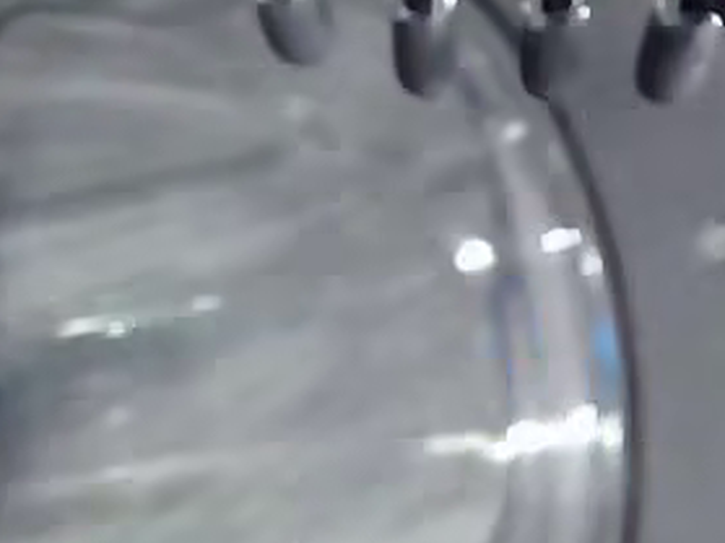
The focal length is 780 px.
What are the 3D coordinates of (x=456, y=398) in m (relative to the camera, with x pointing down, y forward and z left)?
(0.032, 0.196, -0.024)

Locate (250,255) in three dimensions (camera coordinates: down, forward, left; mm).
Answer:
(-4, 214, 28)

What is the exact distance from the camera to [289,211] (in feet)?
0.70

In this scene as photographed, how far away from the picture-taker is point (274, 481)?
8.10 inches

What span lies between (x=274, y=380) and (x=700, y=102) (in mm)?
126

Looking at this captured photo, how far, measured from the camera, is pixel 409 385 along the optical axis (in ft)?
0.66

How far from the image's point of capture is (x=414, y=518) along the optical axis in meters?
0.19

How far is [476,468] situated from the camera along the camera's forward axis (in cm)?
19.1

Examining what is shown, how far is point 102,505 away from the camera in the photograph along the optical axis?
0.726 feet

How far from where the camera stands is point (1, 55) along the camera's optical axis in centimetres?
23.8

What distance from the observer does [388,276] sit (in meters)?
0.20

